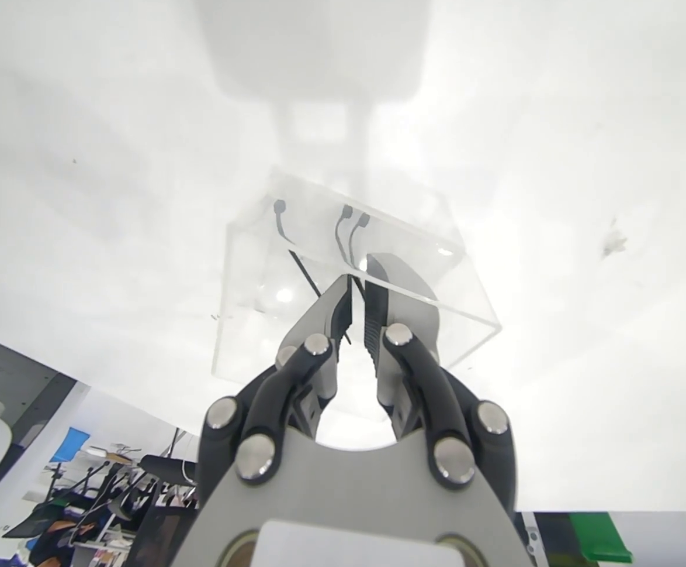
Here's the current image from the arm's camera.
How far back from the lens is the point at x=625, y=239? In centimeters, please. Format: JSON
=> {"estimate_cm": 10.4}
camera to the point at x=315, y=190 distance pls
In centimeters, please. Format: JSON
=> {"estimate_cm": 11.0}
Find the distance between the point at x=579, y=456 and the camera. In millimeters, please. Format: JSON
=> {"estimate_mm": 245}
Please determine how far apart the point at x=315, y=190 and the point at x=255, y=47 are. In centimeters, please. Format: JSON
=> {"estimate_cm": 4.9}
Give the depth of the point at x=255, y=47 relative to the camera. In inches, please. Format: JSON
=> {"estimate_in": 3.2}
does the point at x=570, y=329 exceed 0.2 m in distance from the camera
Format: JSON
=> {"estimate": false}
